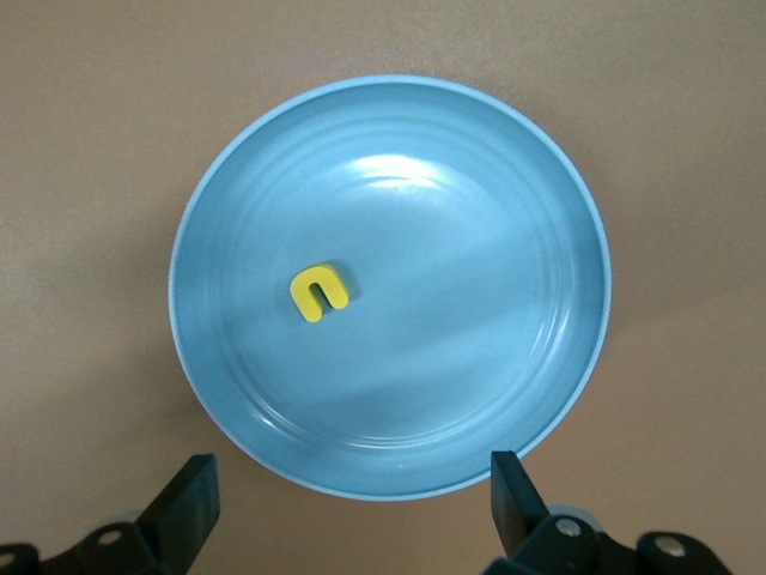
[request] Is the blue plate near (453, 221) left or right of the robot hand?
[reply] My answer: right.
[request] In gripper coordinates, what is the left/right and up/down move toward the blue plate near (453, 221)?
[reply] It's 4.3 cm right and 8.5 cm up.
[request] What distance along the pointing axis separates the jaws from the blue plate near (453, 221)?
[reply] Around 6.5 cm forward.
